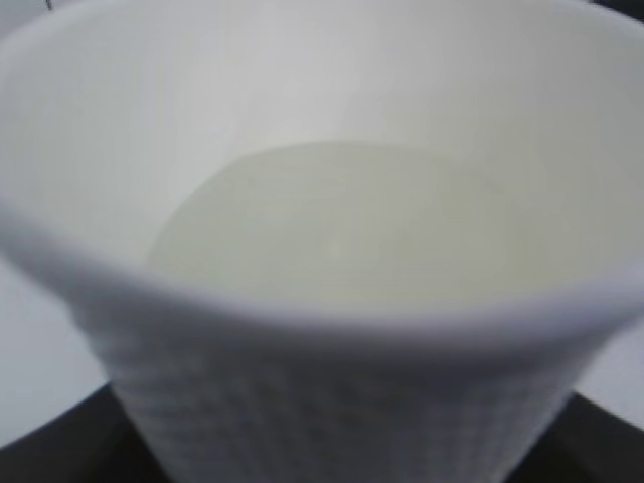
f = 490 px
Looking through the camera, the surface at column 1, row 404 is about 26.8 cm away.
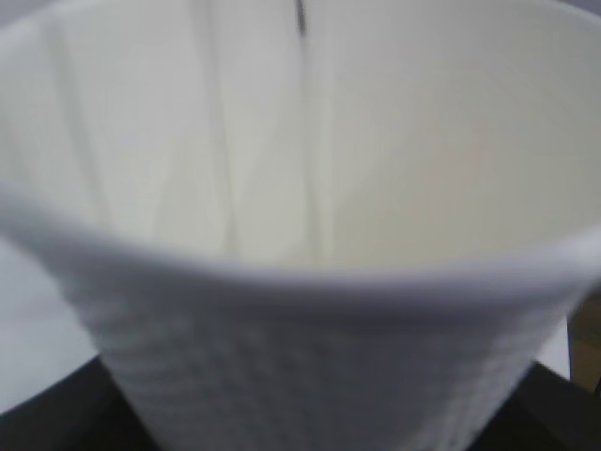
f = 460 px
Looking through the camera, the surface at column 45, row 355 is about 29.3 cm away.
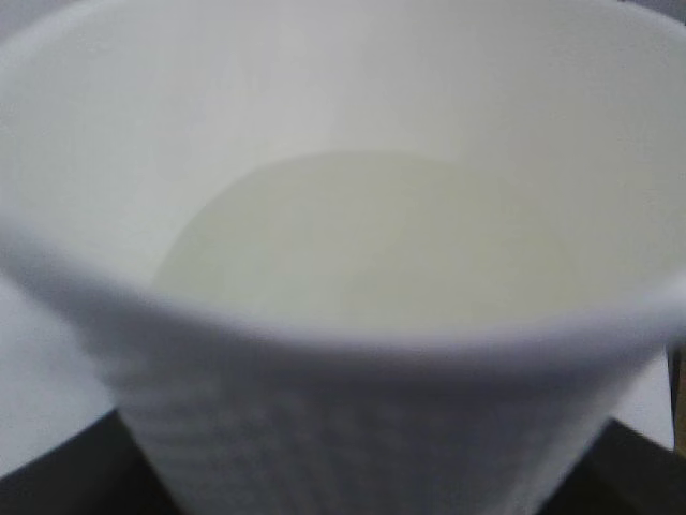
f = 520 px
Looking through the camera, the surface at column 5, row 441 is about 27.3 cm away.
